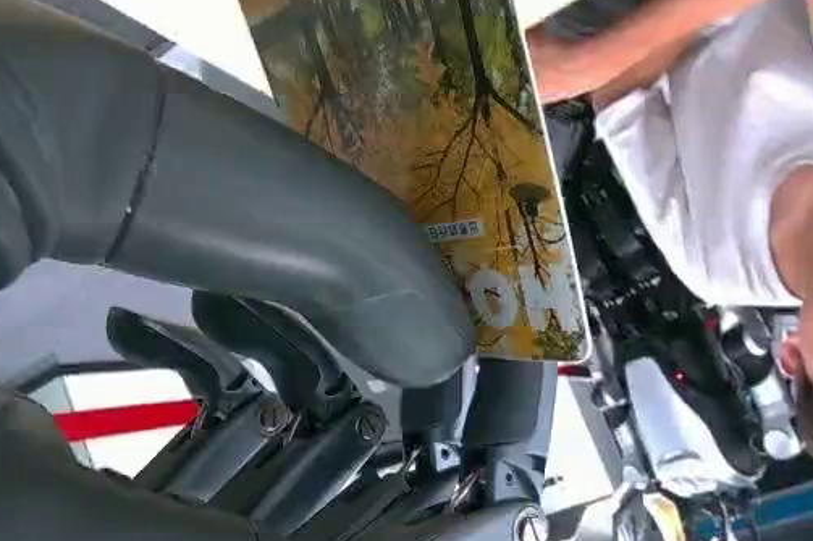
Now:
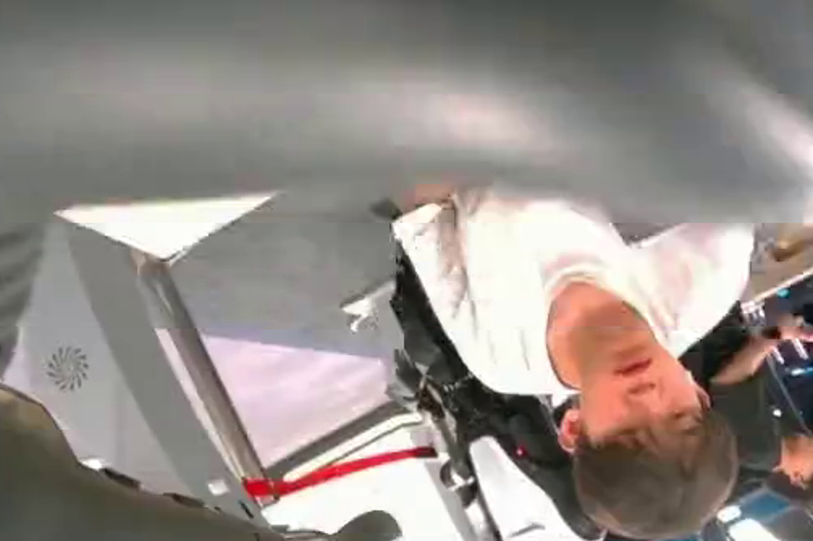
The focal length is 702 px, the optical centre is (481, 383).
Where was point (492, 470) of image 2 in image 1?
[647, 393]
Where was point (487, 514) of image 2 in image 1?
[636, 438]
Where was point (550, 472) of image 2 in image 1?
[710, 400]
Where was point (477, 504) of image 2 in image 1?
[627, 427]
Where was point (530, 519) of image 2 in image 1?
[684, 447]
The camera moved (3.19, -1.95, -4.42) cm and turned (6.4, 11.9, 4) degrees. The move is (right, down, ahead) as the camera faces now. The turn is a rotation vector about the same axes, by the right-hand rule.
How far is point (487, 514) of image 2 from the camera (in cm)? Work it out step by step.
In image 1: (636, 438)
Lens distortion: small
Without the rotation = (636, 438) rotated by (-6.4, -11.9, -4) degrees = (495, 510)
Disparity in x = 495 - 487 = 8 px, too small to triangulate
Depth by eye ≈ 220.2 cm
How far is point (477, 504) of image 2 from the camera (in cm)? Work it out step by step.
In image 1: (627, 427)
Lens distortion: small
Without the rotation = (627, 427) rotated by (-6.4, -11.9, -4) degrees = (485, 500)
Disparity in x = 485 - 477 = 8 px, too small to triangulate
Depth by eye ≈ 225.8 cm
